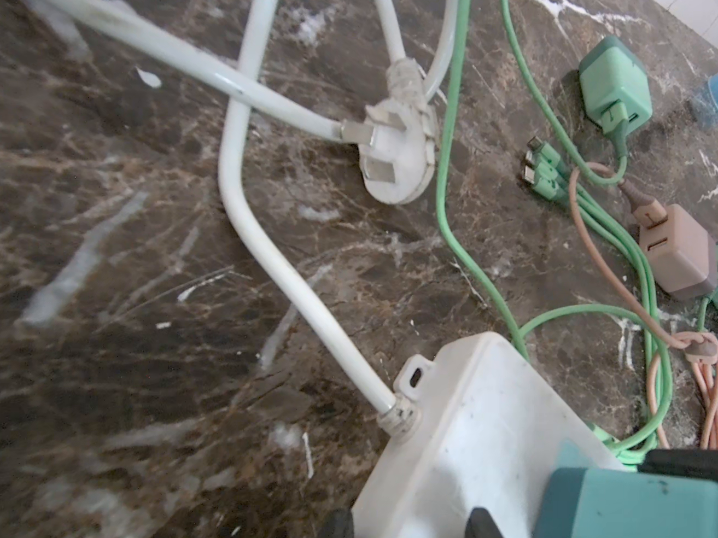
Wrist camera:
### If you were aiming the camera, would you swing it left or right to put the teal plug at pixel (615, 83) dead centre?
[1] right
[2] left
1

### Would the left arm have the shorter reach to the white power strip at pixel (487, 438), if arms stood at the photo's left and right edges?
[1] yes
[2] no
2

### If the teal plug at pixel (615, 83) and the white power strip at pixel (487, 438) were both pushed leftward across the camera's view, which of the teal plug at pixel (615, 83) or the white power strip at pixel (487, 438) would be in the lead?
[1] the white power strip
[2] the teal plug
1

### A helper must lay a rope straight from the camera to one object. Which requires the shortest rope, the teal plug at pixel (615, 83) or the white power strip at pixel (487, 438)?
[1] the white power strip
[2] the teal plug
1

### If the items were listed from top to bottom as they appear in the image, would the teal plug at pixel (615, 83) come before the white power strip at pixel (487, 438)?
[1] no
[2] yes
2

### If the white power strip at pixel (487, 438) and the teal plug at pixel (615, 83) were towed in a line straight toward the camera, would the teal plug at pixel (615, 83) be in front?
[1] no
[2] yes
1

